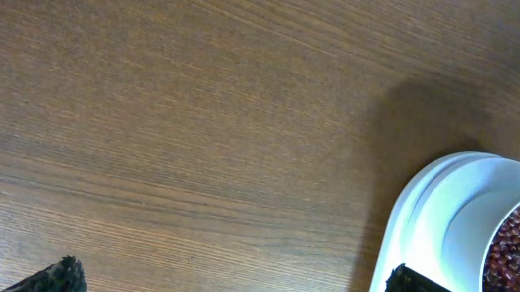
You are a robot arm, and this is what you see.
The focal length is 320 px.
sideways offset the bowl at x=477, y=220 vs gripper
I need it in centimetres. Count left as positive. -17.0
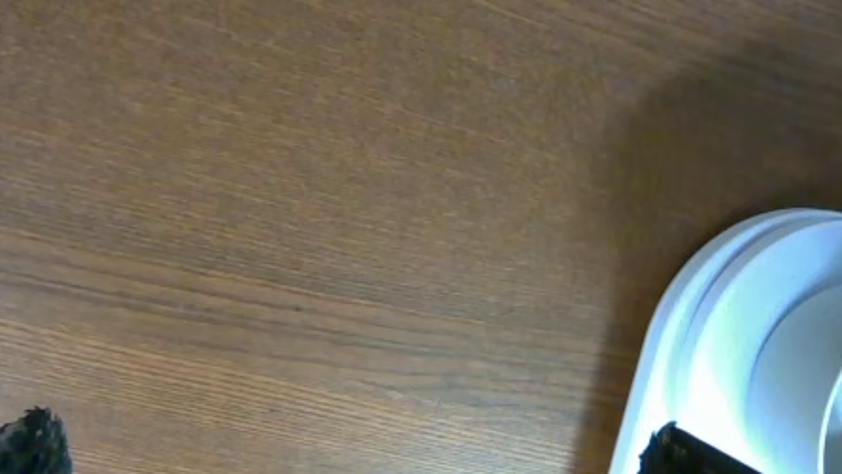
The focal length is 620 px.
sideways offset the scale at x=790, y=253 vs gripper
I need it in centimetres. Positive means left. -17.7
